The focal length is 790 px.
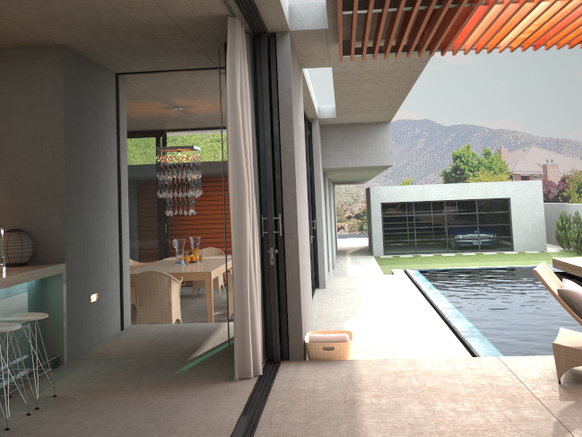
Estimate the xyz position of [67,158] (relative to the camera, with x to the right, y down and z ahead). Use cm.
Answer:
(-211, -56, 742)

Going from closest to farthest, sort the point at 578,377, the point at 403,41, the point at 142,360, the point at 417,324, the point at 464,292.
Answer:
the point at 578,377 → the point at 403,41 → the point at 142,360 → the point at 417,324 → the point at 464,292

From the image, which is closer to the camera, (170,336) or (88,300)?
(88,300)

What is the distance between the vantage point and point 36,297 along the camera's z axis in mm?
7082

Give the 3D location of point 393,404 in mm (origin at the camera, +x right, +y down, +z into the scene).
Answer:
(697, 1258, 5664)

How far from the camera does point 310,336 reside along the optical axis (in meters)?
7.28

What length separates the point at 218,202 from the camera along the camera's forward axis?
20100 millimetres

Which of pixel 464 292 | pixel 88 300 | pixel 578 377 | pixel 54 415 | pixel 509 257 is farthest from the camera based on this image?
pixel 509 257

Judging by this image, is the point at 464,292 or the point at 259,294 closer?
the point at 259,294

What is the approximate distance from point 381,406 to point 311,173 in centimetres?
1016

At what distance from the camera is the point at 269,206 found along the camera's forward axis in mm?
7048

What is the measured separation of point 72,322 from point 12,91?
2.25 m

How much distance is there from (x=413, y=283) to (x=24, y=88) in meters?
10.5

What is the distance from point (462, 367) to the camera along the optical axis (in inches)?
266

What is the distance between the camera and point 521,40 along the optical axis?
7.23 m

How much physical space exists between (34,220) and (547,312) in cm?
743

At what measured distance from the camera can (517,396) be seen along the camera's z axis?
578 centimetres

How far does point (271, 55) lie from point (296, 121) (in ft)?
2.58

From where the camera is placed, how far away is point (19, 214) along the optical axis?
738 centimetres

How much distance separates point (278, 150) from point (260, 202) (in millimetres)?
539

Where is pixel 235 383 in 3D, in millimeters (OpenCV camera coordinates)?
(-435, 1268, 6348)

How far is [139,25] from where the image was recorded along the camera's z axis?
6669 millimetres

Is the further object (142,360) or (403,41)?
(142,360)
